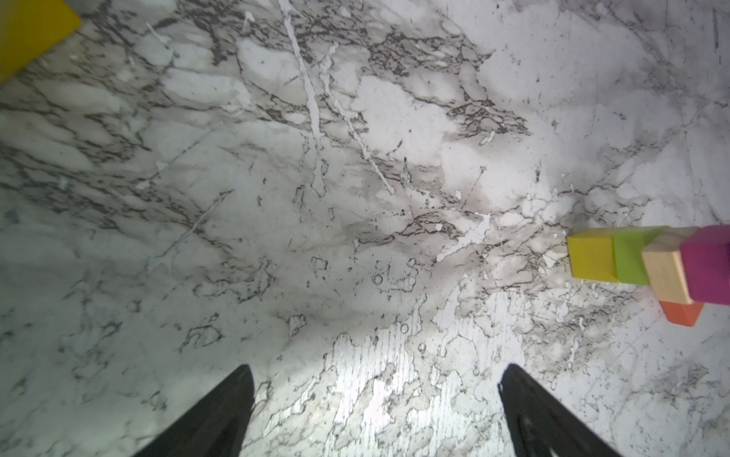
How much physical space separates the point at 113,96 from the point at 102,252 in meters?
0.059

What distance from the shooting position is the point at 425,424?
14.7 centimetres

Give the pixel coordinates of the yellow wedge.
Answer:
(31, 31)

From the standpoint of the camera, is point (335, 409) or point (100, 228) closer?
point (100, 228)

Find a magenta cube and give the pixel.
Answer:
(707, 265)

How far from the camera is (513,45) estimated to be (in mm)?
178

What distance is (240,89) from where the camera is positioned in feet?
0.391

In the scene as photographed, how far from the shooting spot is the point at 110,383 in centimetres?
10.1

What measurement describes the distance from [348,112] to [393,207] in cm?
5.4

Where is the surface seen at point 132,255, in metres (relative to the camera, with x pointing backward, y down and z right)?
(-0.104, 0.008, -0.099)

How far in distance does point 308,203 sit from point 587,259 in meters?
0.192

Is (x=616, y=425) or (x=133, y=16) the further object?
(x=616, y=425)

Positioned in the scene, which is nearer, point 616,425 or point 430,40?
point 430,40

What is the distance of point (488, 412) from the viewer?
163 millimetres

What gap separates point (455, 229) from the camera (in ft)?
0.518

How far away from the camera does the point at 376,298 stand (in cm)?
13.9

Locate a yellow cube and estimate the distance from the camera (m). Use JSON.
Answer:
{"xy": [590, 255], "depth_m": 0.177}

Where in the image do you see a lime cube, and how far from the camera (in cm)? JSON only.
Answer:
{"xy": [632, 257], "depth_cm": 15.4}

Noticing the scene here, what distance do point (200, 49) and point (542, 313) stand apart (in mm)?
244

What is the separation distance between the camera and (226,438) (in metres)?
0.080

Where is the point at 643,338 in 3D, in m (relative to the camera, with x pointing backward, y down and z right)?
(-0.221, 0.084, 0.232)
